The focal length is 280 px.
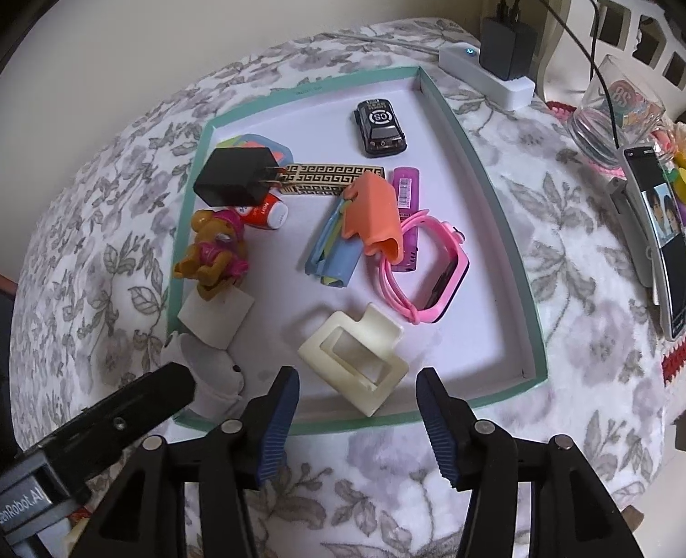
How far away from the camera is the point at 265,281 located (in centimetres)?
19.5

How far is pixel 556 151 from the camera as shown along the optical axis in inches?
7.42

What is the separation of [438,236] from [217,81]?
444 mm

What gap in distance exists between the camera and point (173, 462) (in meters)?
0.059

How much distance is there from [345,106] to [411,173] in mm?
122

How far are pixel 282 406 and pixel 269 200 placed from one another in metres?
0.147

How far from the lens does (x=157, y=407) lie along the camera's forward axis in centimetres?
8.5

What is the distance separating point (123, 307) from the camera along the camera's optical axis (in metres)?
0.227

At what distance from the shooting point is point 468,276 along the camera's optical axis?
0.167 m

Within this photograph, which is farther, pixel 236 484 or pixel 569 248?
pixel 569 248

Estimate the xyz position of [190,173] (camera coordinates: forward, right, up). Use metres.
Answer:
(0.219, -0.140, 0.099)

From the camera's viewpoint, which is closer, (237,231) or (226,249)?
(226,249)

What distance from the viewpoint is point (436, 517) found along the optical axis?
11.9 centimetres

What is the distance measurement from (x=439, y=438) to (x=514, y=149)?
239 millimetres

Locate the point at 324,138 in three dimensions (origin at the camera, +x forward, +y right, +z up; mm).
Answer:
(233, -17, 127)

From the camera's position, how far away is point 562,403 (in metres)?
0.126

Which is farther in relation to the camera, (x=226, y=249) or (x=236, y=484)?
(x=226, y=249)

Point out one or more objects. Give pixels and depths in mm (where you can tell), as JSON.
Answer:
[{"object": "black adapter", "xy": [501, 45]}, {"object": "pink watch", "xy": [423, 269], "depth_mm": 174}, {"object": "glass jar", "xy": [632, 112]}, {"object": "black toy car", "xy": [380, 127], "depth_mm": 189}, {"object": "teal-rimmed white tray", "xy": [487, 395], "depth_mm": 132}, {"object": "black plug", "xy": [233, 176], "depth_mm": 173}]
